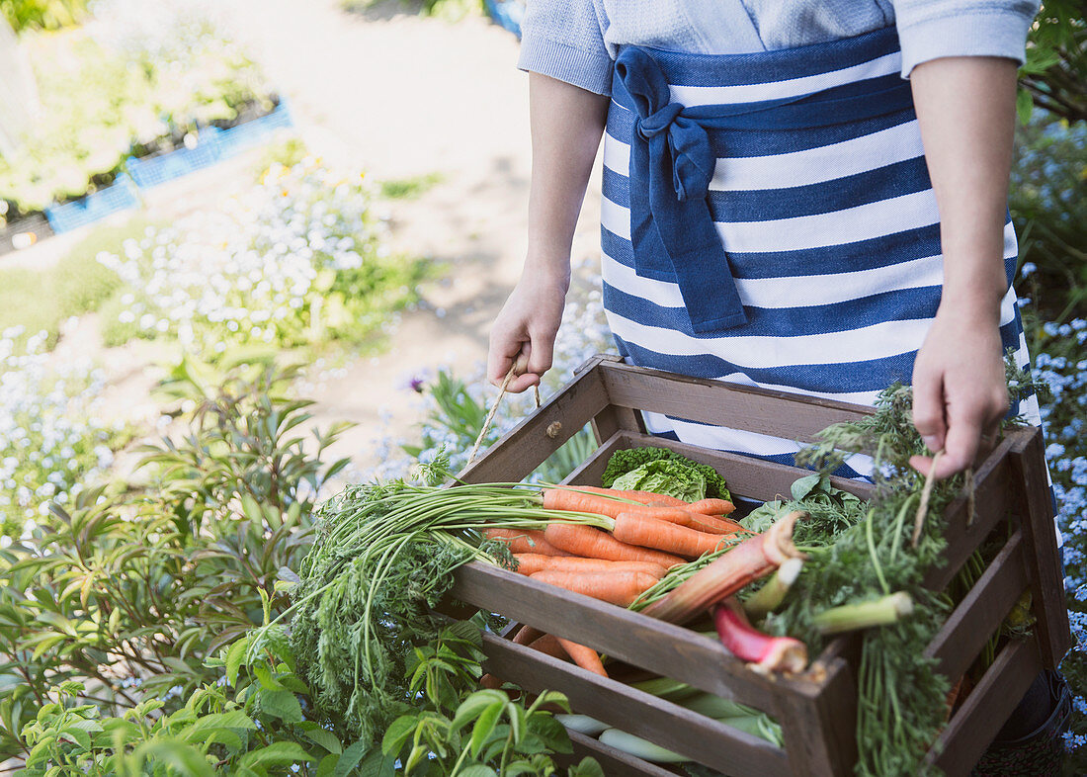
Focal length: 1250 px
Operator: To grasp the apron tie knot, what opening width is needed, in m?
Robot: Approx. 0.09 metres.
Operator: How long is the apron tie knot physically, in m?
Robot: Approx. 0.32 metres.
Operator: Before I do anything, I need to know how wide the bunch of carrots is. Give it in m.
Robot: Approx. 0.20 metres.
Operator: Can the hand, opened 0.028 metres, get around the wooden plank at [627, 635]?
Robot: No.
